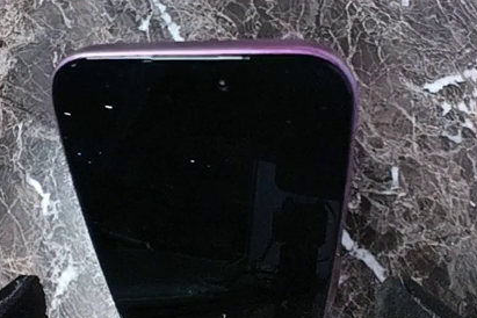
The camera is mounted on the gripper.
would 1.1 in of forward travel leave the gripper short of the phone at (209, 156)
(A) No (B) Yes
A

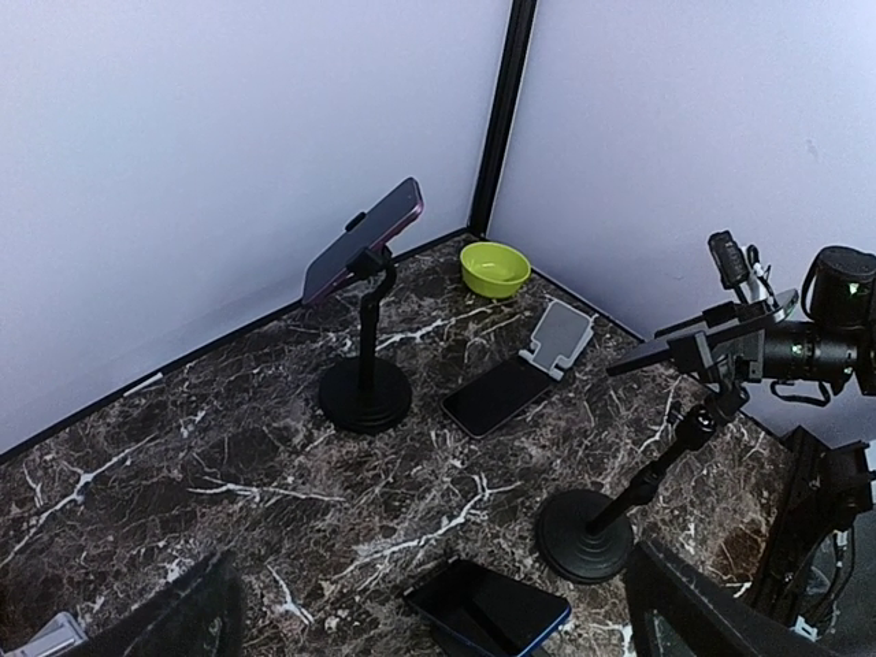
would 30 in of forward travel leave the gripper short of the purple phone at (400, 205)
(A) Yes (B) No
B

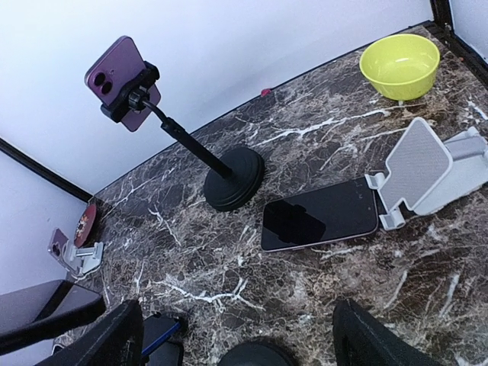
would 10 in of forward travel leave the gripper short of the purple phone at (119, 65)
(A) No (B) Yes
A

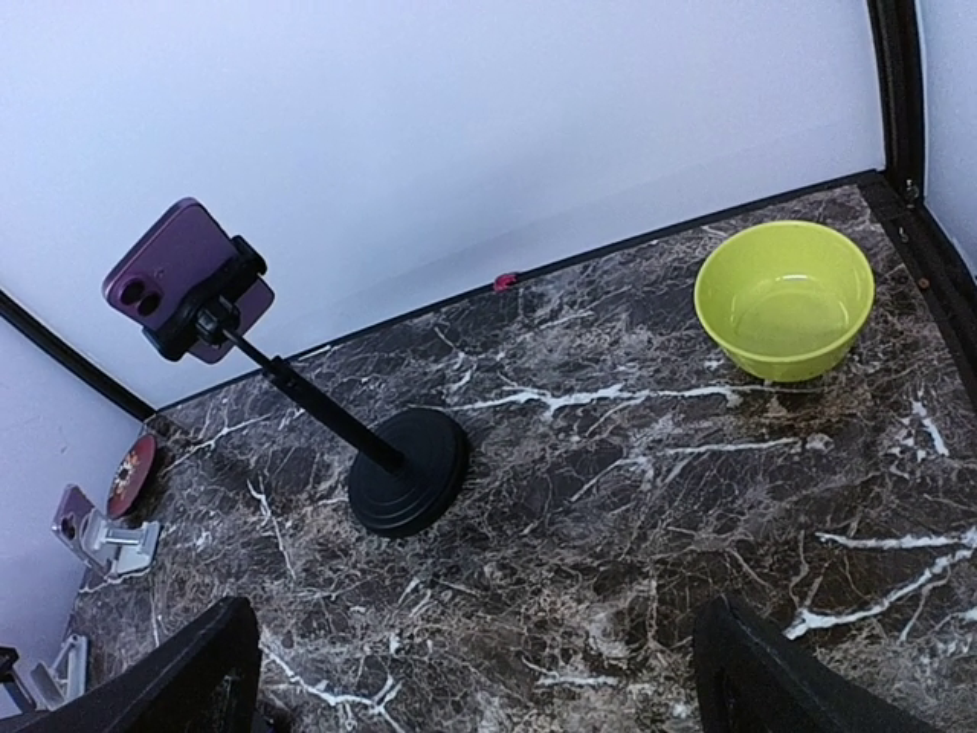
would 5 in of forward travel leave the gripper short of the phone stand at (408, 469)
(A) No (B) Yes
B

